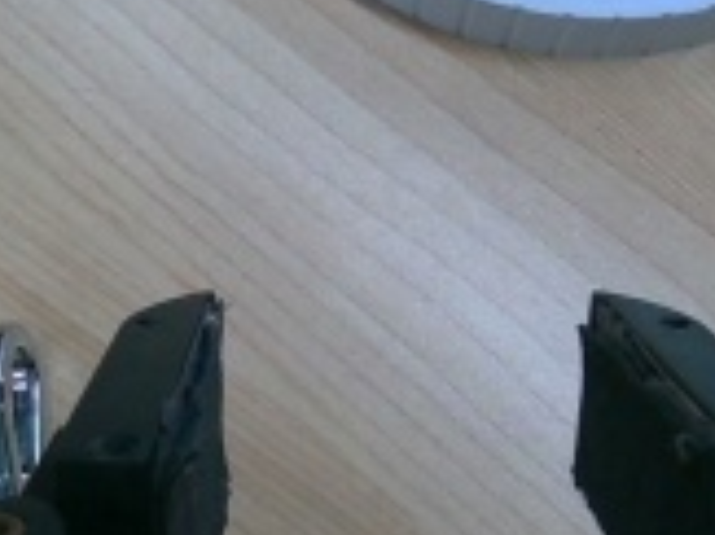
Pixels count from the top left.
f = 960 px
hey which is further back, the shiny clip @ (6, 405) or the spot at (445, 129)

the spot at (445, 129)

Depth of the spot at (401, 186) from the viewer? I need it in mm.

202 millimetres

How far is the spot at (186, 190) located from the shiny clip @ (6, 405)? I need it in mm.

59 millimetres

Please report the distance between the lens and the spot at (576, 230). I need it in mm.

201 millimetres

